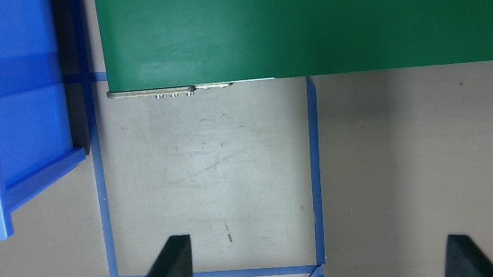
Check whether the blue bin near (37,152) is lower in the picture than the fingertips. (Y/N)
N.
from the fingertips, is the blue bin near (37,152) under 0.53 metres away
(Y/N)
Y.
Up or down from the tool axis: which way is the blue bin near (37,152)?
Down.
